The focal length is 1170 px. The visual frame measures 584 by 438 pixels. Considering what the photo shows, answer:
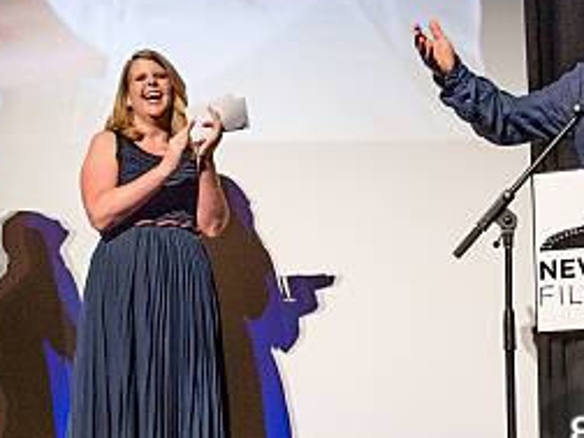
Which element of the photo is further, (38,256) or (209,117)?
(38,256)

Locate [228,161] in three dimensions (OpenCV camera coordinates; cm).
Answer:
(-22, -20, 420)

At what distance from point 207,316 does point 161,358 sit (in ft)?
0.59

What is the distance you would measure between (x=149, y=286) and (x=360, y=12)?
4.59 feet

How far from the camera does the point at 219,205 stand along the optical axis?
11.6 ft

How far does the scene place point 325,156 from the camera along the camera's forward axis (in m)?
4.17

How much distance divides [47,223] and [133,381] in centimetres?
104

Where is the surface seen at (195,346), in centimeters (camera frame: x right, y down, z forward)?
(-28, 37, 340)

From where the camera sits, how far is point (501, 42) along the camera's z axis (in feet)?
13.8

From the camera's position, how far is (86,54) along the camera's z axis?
4.27 m

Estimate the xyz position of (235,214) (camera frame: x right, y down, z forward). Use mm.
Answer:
(-198, -15, 4198)

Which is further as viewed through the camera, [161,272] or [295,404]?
[295,404]

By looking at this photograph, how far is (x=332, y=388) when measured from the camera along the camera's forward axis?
4.09 meters

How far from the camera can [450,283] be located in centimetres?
410

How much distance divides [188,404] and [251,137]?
1181mm

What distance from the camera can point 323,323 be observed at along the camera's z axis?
4.12 metres

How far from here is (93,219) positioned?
11.1ft

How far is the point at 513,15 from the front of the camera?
4197 mm

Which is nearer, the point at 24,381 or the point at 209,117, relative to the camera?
the point at 209,117

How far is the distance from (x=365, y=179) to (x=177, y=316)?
1042 mm

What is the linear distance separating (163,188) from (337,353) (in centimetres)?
101
